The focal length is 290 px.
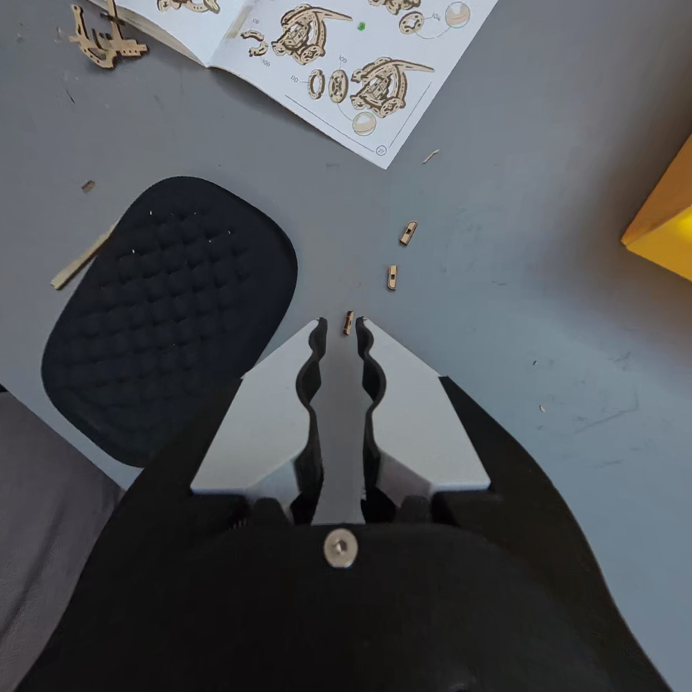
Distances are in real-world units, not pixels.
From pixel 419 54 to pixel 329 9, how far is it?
64mm

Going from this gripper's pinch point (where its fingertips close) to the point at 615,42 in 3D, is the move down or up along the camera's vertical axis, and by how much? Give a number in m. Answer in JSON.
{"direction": "up", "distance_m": 0.160}

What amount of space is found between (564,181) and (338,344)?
162 mm

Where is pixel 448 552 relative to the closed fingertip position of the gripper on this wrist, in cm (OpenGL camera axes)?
(1.9, -4.8, 10.4)

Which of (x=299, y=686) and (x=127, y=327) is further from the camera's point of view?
(x=127, y=327)

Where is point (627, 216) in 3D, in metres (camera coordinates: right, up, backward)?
(0.157, 0.073, -0.162)

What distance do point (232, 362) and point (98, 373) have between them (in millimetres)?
90

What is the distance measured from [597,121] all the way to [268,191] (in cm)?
19.9

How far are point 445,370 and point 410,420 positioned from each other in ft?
0.337

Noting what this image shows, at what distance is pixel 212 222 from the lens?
0.589 feet

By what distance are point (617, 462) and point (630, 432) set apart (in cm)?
1.8

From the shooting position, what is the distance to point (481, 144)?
6.90 inches

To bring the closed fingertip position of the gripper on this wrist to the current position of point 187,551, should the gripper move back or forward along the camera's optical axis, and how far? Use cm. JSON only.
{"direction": "back", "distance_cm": 10.3}

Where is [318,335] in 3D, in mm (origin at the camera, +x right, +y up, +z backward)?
(-12, 4, -122)

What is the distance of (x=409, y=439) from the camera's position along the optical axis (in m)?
0.074

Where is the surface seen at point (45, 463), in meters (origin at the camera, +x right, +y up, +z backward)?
(-0.275, -0.107, -0.266)

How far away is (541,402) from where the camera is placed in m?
0.166

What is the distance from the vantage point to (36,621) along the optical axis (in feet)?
0.823

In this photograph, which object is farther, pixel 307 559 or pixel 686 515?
pixel 686 515

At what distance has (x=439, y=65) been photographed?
17.9 cm

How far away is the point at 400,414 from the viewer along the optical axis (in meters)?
0.082

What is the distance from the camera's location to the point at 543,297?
0.549ft

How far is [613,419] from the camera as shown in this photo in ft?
0.525

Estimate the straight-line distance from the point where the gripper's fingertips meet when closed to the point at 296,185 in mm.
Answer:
105

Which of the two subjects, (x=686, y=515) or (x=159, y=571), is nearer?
(x=159, y=571)
